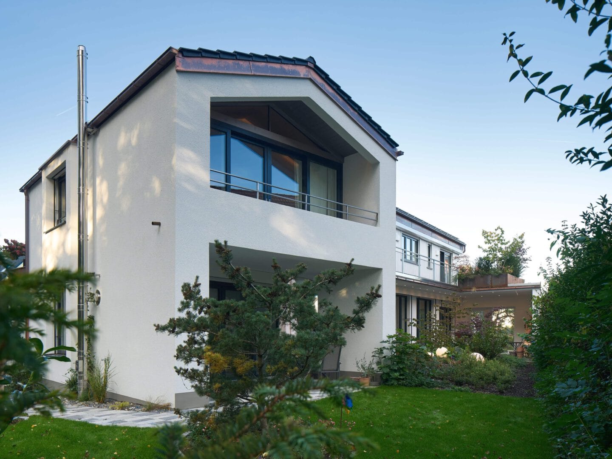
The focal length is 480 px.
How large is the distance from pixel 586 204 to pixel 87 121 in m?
10.4

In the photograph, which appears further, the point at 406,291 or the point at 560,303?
the point at 406,291

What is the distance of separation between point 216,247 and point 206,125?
4586 millimetres

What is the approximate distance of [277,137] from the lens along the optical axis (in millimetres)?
12219

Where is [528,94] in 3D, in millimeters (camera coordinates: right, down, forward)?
(1235, -750, 2689)

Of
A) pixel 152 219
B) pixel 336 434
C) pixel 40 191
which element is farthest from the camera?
pixel 40 191

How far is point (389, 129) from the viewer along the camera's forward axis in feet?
43.6

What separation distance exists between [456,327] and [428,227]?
22.4ft

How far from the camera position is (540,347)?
9.80 meters

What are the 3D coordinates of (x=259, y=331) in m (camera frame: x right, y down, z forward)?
(-0.47, 1.05, 4.96)

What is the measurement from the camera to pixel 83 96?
10.7 m

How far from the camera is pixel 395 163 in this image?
1383cm

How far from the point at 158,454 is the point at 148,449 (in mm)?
5392

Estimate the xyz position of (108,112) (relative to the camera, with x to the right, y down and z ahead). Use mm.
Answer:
(-4456, -2627, 10891)

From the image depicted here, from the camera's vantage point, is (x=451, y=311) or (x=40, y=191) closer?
(x=40, y=191)

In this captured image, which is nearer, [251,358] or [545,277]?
[251,358]

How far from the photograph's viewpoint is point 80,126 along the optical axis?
11102mm

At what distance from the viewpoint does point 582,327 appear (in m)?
5.95

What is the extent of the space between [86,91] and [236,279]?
7.68m

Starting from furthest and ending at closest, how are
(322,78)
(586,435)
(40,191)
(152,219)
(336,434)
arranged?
1. (40,191)
2. (322,78)
3. (152,219)
4. (586,435)
5. (336,434)

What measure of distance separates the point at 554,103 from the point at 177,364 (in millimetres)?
6974

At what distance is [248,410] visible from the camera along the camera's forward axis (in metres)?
1.18

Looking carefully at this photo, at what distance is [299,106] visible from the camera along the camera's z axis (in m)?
12.2
